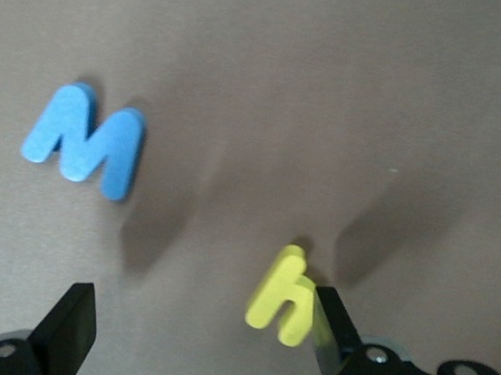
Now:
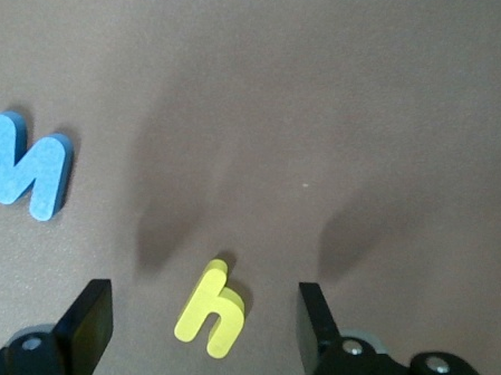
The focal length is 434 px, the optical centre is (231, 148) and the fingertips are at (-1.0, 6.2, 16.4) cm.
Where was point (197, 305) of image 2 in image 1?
[271, 292]
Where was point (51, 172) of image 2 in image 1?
[124, 148]
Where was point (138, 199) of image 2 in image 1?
[212, 179]
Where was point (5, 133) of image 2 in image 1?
[76, 106]
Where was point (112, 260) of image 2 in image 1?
[183, 241]
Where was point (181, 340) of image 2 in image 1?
[253, 327]
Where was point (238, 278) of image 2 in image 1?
[315, 265]
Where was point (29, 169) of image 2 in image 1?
[101, 144]
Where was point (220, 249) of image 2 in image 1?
[296, 234]
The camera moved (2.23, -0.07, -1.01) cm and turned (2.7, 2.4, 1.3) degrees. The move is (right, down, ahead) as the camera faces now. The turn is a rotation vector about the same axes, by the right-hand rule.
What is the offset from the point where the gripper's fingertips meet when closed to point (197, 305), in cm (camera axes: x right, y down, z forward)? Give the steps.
Match in image 1: (271, 292)
Lens distortion: small
With the camera's turn undone = (271, 292) rotated by (-2.7, -2.4, -1.3) degrees = (257, 314)
Shift in x = 257 - 197 = 60 px
Pixels from centre = 257 - 231 = 26 px
Depth = (focal length * move right - pixels from centre * move ahead) / shift = (434 * 2.23 - 26 * (-1.01)) / 60 = (967.82 - (-26.26)) / 60 = 994.08 / 60 = 16.6 cm
Right of the camera = (x - centre x) * depth / focal length = (197 - 231) * 16.6 / 434 = -1.3 cm
Down from the camera = (y - centre y) * depth / focal length = (305 - 148) * 16.6 / 434 = 6.0 cm
From the fingertips = (right, down, depth) - fingertips = (-1.3, 6.0, 16.6) - (-1.0, 6.2, 16.4) = (-0.3, -0.2, 0.2) cm
Would the fingertips close on that exact spot? yes
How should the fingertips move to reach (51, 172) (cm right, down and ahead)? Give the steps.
Match in image 1: (124, 148)
Lens distortion: small
With the camera's turn undone = (124, 148) rotated by (-2.7, -2.4, -1.3) degrees = (105, 171)
Shift in x = 105 - 51 = 54 px
Pixels from centre = 105 - 231 = -126 px
Depth = (focal length * move right - pixels from centre * move ahead) / shift = (434 * 2.23 - (-126) * (-1.01)) / 54 = (967.82 - 127.26) / 54 = 840.56 / 54 = 15.6 cm
Right of the camera = (x - centre x) * depth / focal length = (51 - 231) * 15.6 / 434 = -6.5 cm
Down from the camera = (y - centre y) * depth / focal length = (172 - 148) * 15.6 / 434 = 0.9 cm
From the fingertips = (right, down, depth) - fingertips = (-6.5, 0.9, 15.6) - (-1.0, 6.2, 16.4) = (-5.5, -5.3, -0.8) cm
Would the fingertips close on that exact spot? no
